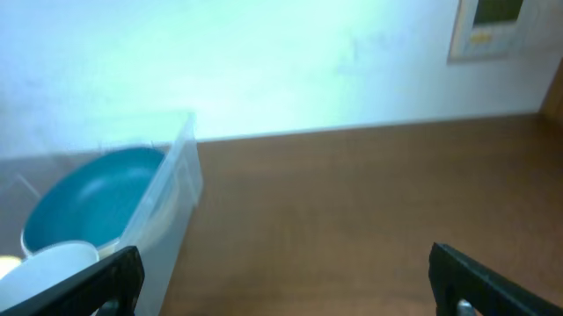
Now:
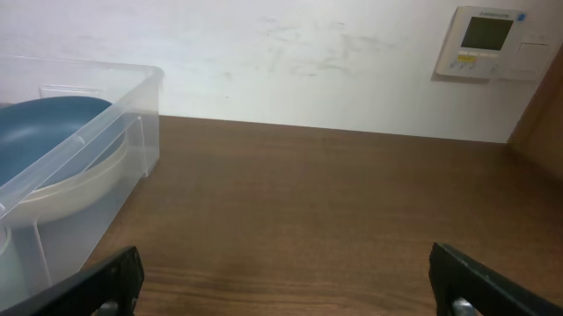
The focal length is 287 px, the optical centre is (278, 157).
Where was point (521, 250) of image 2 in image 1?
[553, 229]
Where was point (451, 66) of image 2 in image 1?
[465, 49]
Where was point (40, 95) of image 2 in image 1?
[99, 146]
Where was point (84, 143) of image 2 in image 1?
[152, 203]
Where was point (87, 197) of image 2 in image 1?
[159, 238]
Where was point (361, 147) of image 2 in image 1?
[385, 142]
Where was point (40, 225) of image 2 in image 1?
hidden
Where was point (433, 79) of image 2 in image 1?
[449, 63]
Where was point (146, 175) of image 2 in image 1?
[196, 204]
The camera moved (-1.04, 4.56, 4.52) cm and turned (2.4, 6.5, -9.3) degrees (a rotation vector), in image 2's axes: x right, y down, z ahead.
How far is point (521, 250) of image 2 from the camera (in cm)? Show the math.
Same point in image 1: (553, 229)
Lens distortion: small
Without the rotation = (553, 229) rotated by (-2.4, -6.5, 9.3) degrees = (485, 273)
Shift in x = 485 - 521 = -36 px
Pixels from centre = 485 - 278 = 207 px
Depth = (focal length * move right - pixels from centre * move ahead) / shift = (287 * (-1.04) - 207 * 4.52) / (-36) = (-298.48 - 935.64) / (-36) = -1234.12 / (-36) = 34.3 cm
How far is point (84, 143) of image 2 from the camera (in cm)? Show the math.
Same point in image 1: (152, 203)
Lens distortion: small
Without the rotation = (152, 203) rotated by (-2.4, -6.5, 9.3) degrees = (103, 193)
Shift in y = 193 - 143 = 50 px
Pixels from centre = 193 - 157 = 36 px
Depth = (focal length * move down - pixels from centre * move ahead) / shift = (287 * 4.56 - 36 * 4.52) / 50 = (1308.72 - 162.72) / 50 = 1146 / 50 = 22.9 cm
